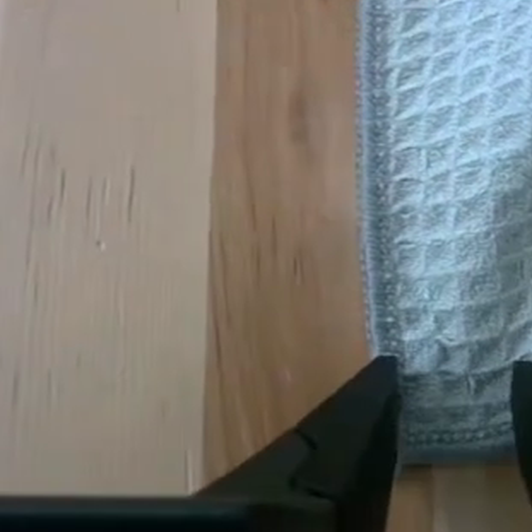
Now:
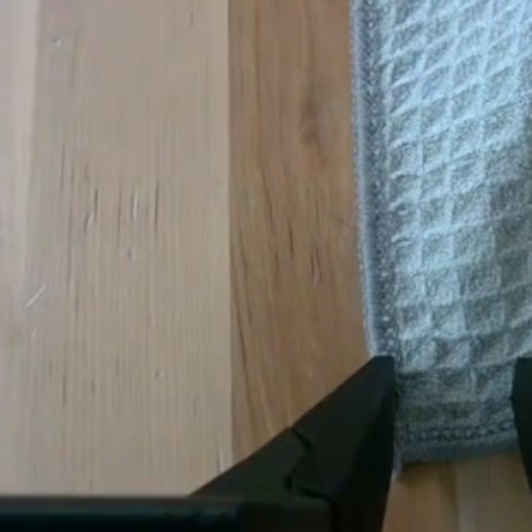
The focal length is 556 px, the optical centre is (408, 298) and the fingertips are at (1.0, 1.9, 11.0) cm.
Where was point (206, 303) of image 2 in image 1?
[180, 299]
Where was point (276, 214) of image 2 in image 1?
[259, 212]
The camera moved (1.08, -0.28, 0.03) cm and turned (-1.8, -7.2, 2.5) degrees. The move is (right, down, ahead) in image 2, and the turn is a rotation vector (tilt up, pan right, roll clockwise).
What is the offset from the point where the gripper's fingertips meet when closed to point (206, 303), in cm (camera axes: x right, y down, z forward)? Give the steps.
Same point in image 1: (180, 299)
Lens distortion: small
Without the rotation = (180, 299) rotated by (1.8, 7.2, -2.5) degrees = (258, 290)
Parallax in x = 258 - 206 = 52 px
Pixels from centre = 258 - 408 = -150 px
Depth = (focal length * move right - pixels from centre * move ahead) / parallax = (556 * 1.08 - (-150) * 0.03) / 52 = (600.48 - (-4.5)) / 52 = 604.98 / 52 = 11.6 cm
Right of the camera = (x - centre x) * depth / focal length = (206 - 408) * 11.6 / 556 = -4.2 cm
Down from the camera = (y - centre y) * depth / focal length = (303 - 298) * 11.6 / 556 = 0.1 cm
Offset = (right, down, depth) - fingertips = (-4.2, 0.1, 11.6) - (1.0, 1.9, 11.0) = (-5.2, -1.8, 0.6) cm
Between the fingers? no
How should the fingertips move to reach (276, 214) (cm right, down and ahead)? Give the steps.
Same point in image 1: (259, 212)
Lens distortion: small
Without the rotation = (259, 212) rotated by (1.8, 7.2, -2.5) degrees = (327, 201)
Parallax in x = 327 - 276 = 51 px
Pixels from centre = 327 - 408 = -81 px
Depth = (focal length * move right - pixels from centre * move ahead) / parallax = (556 * 1.08 - (-81) * 0.03) / 51 = (600.48 - (-2.43)) / 51 = 602.91 / 51 = 11.8 cm
Right of the camera = (x - centre x) * depth / focal length = (276 - 408) * 11.8 / 556 = -2.8 cm
Down from the camera = (y - centre y) * depth / focal length = (214 - 298) * 11.8 / 556 = -1.8 cm
Offset = (right, down, depth) - fingertips = (-2.8, -1.8, 11.8) - (1.0, 1.9, 11.0) = (-3.8, -3.7, 0.8) cm
Between the fingers? no
